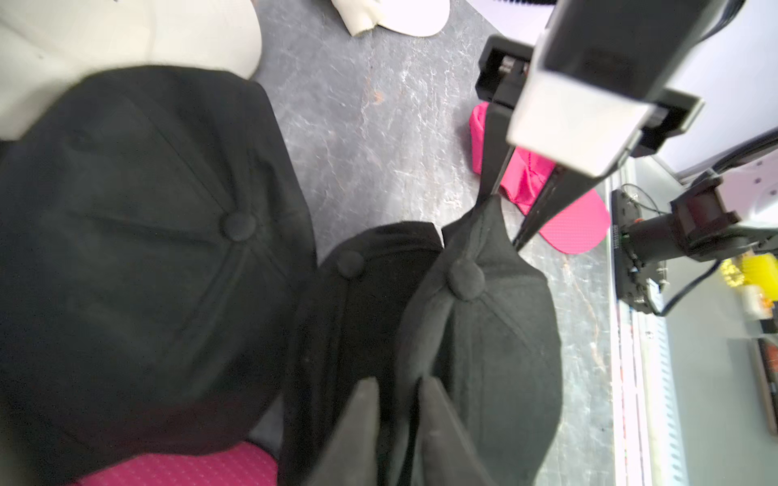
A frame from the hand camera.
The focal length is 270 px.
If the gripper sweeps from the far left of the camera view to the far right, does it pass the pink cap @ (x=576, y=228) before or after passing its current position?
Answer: after
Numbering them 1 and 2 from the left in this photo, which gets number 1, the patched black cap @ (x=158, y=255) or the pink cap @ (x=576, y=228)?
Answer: the patched black cap
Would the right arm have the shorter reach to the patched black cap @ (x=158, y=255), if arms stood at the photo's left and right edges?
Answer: no
